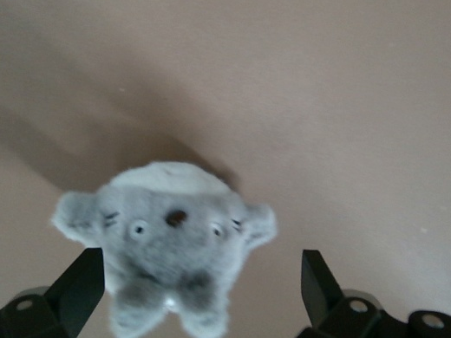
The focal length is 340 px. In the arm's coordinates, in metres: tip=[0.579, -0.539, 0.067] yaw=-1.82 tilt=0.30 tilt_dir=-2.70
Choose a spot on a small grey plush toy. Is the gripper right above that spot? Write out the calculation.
Small grey plush toy: at (175, 233)
Going straight down, the gripper lands at: (201, 264)
Offset right in the image: about -0.011 m
Offset up in the image: about 0.016 m
Image right, in the arm's axes = (cos(yaw), sin(yaw)) = (cos(-1.82), sin(-1.82)) = (-0.247, -0.969)
Image up, in the arm's axes = (-sin(yaw), cos(yaw)) = (0.969, -0.247)
Move = offset right * image right + offset up * image up = -0.011 * (-0.247, -0.969) + 0.016 * (0.969, -0.247) = (0.018, 0.007) m
Target = tip + move = (0.579, -0.539) + (0.018, 0.007) = (0.597, -0.532) m
Distance to move = sqrt(0.018^2 + 0.007^2) = 0.019 m
Lined up (within 0.02 m)? 0.019 < 0.02, so yes
